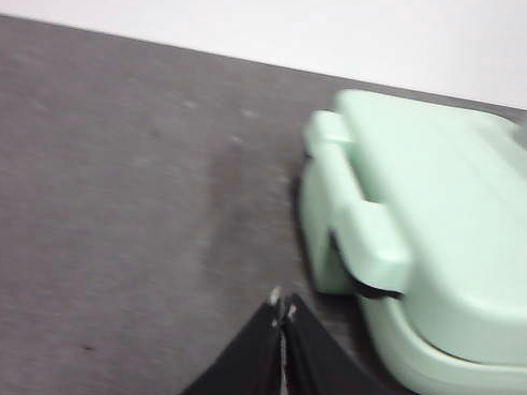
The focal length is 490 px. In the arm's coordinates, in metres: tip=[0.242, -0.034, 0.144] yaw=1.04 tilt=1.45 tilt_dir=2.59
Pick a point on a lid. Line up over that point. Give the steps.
Lid: pixel (509, 284)
Spot straight below the gripper: below the picture
Error right in the picture ≈ 0.108 m
Error up in the picture ≈ 0.079 m
Picture right, in the arm's axes = (cos(yaw), sin(yaw)) = (cos(1.04), sin(1.04)) = (0.506, 0.862)
Picture up, in the arm's axes = (-sin(yaw), cos(yaw)) = (-0.862, 0.506)
Move = error right × picture right + error up × picture up = 0.108 × (0.506, 0.862) + 0.079 × (-0.862, 0.506) = (-0.013, 0.133) m
Goal = tip + move = (0.242, -0.034) + (-0.013, 0.133) = (0.229, 0.099) m
Distance to move = √((-0.013)² + 0.133²) = 0.134 m
Already lined up (within 0.02 m)? 0.134 ≥ 0.02, so no
